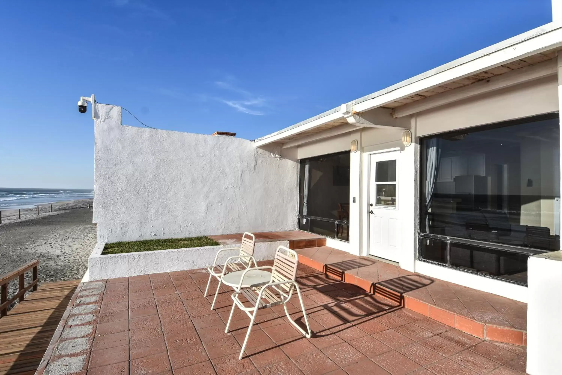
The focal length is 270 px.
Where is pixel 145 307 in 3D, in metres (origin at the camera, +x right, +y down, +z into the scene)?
(-1.85, 1.64, 3.66)

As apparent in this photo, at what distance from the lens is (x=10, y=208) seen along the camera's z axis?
96.6 feet

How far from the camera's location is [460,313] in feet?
9.97

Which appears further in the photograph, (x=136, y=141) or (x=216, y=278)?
(x=136, y=141)

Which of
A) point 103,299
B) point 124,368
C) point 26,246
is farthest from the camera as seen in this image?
point 26,246

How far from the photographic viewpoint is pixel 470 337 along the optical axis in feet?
9.40

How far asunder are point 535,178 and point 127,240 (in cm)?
744

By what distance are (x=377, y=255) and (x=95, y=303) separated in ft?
16.2

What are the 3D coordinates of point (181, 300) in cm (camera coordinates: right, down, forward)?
(-145, 166, 393)

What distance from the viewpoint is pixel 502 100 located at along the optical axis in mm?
3502

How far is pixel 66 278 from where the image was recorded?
7.25m

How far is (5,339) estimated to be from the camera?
126 inches

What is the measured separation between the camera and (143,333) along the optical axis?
2953mm

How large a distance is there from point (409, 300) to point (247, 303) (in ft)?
7.28

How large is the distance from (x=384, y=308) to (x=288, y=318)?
4.50 ft

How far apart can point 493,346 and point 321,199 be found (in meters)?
5.10

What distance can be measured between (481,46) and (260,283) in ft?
11.7

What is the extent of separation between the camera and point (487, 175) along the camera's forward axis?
12.3 ft

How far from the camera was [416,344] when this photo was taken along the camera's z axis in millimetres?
2734

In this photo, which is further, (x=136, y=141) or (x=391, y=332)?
(x=136, y=141)

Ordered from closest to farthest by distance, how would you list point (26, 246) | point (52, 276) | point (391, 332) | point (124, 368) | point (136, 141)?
point (124, 368) < point (391, 332) < point (136, 141) < point (52, 276) < point (26, 246)

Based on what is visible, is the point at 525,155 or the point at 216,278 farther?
the point at 216,278

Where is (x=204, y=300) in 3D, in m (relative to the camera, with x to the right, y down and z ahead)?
(-1.12, 1.65, 3.92)
